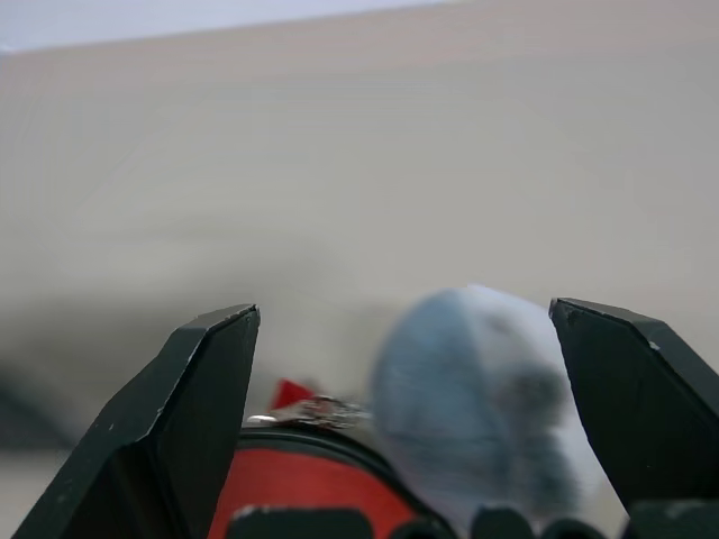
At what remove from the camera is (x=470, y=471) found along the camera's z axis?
10.0 cm

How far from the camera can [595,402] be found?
0.09 metres

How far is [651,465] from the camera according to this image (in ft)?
0.23

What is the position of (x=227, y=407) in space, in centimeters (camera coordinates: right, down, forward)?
(-2.3, 2.5, 8.1)

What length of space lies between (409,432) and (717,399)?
0.218 ft

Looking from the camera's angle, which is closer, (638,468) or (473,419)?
(638,468)

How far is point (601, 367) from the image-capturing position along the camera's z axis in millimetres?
84

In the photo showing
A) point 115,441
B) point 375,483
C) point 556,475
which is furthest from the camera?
point 375,483

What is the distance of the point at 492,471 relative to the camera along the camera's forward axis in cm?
10.5

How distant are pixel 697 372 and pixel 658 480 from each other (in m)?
0.02

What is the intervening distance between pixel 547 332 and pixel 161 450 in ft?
0.28

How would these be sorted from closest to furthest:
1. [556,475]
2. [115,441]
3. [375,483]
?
[115,441] < [556,475] < [375,483]

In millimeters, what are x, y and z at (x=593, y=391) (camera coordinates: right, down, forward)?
(47, 24, 86)

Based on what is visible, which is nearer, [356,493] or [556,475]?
[556,475]

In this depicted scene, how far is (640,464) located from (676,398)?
15 millimetres

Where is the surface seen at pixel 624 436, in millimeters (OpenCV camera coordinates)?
(47, 29, 76)

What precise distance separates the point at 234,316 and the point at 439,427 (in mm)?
56

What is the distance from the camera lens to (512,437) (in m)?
0.10

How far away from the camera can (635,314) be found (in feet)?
0.27

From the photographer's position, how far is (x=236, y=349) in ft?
0.29

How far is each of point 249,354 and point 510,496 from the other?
6.5 centimetres

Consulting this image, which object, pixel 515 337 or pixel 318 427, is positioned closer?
pixel 515 337

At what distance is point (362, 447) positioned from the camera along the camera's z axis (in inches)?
6.62
